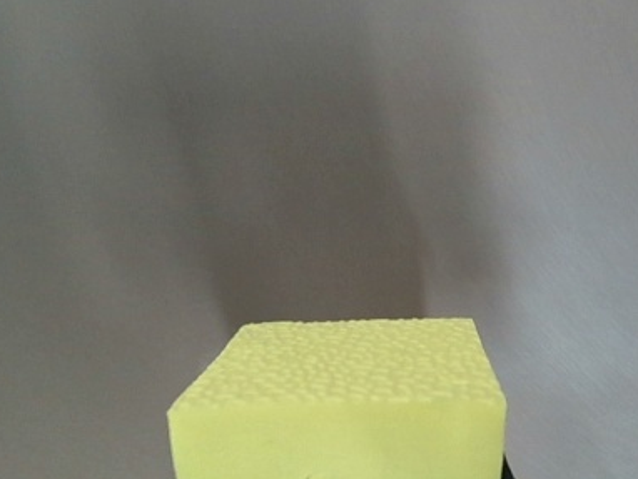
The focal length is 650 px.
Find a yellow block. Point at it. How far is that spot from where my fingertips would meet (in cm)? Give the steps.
Where the fingertips would meet: at (354, 451), depth ≈ 16.4 cm
Yellow block: at (338, 446), depth ≈ 11.0 cm
Ahead = object depth - fingertip depth = 11.0 - 16.4 = -5.4 cm
Right of the fingertips ≈ 0.1 cm
Down from the fingertips ≈ -2.0 cm
Total distance = sqrt(ahead^2 + right^2 + down^2) = sqrt((-5.4)^2 + 0.1^2 + (-2.0)^2) = 5.8 cm
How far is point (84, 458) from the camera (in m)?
0.237
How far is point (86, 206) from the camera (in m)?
0.230
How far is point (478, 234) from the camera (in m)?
0.223
